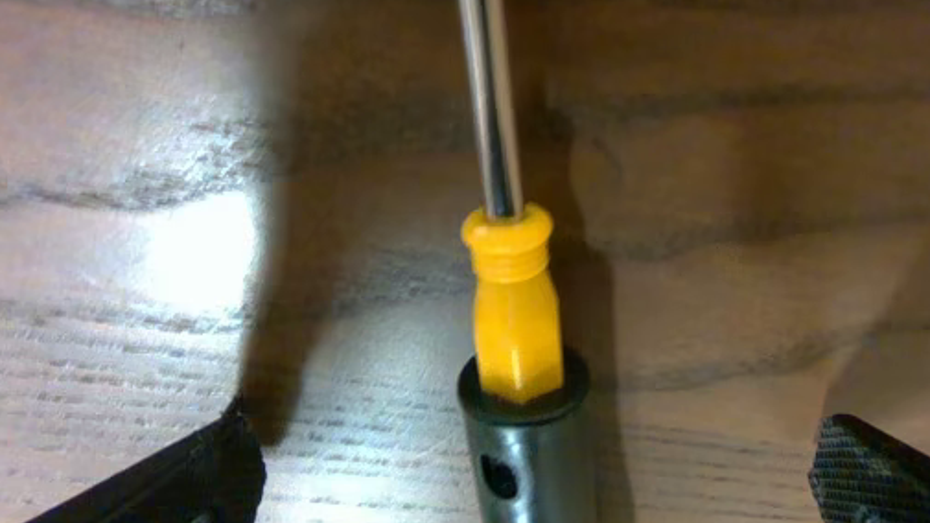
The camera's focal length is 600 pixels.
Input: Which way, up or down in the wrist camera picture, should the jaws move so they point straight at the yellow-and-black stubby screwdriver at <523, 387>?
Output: Up, as the camera sees it.
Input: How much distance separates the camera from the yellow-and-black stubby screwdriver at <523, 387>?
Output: Close to 7.9 cm.
